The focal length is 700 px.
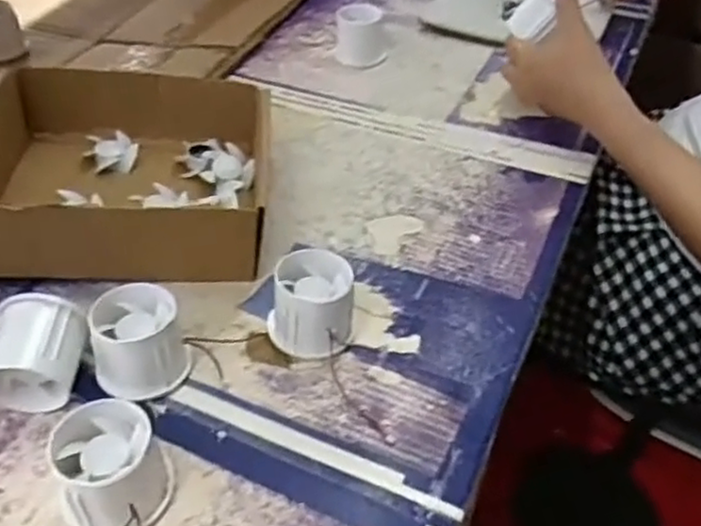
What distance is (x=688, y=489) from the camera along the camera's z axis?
2.877ft

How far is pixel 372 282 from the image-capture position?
0.523 metres

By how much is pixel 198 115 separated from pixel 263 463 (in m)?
0.340

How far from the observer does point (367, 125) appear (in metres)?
0.684

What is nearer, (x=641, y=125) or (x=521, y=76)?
(x=641, y=125)

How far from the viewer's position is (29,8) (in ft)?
2.883

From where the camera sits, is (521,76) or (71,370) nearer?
(71,370)

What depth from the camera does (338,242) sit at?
0.556m

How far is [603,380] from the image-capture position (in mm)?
725

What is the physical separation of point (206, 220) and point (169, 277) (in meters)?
0.052

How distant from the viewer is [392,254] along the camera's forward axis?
546 millimetres

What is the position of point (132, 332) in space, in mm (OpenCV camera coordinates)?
(-133, 42, 432)

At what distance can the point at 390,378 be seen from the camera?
1.483 ft

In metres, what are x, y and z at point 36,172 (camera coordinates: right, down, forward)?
(-0.261, -0.075, 0.585)

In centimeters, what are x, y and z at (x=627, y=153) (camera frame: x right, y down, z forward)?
(23.0, -9.1, 58.0)

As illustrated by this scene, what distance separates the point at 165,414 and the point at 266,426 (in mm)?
62

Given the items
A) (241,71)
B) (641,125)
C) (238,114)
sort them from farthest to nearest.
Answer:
(241,71) → (238,114) → (641,125)

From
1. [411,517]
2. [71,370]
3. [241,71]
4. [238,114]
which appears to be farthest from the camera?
[241,71]

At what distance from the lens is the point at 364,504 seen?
389 mm

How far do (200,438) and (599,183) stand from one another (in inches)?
19.47

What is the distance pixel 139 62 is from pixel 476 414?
537mm

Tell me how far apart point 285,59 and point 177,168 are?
236 millimetres

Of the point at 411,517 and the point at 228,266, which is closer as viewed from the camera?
the point at 411,517
